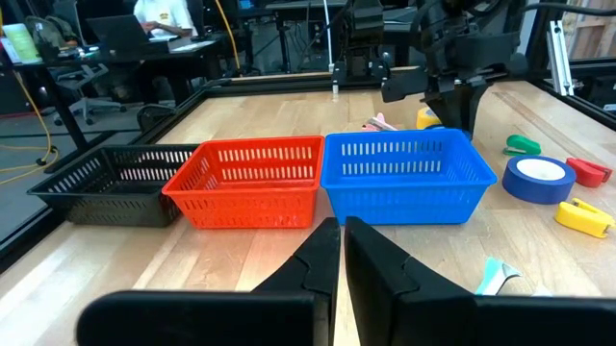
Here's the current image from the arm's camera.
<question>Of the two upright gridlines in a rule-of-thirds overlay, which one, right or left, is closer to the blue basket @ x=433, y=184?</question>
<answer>right</answer>
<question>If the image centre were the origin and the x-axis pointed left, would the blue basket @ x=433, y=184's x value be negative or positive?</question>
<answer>negative</answer>
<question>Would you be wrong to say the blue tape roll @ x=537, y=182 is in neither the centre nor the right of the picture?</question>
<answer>yes</answer>
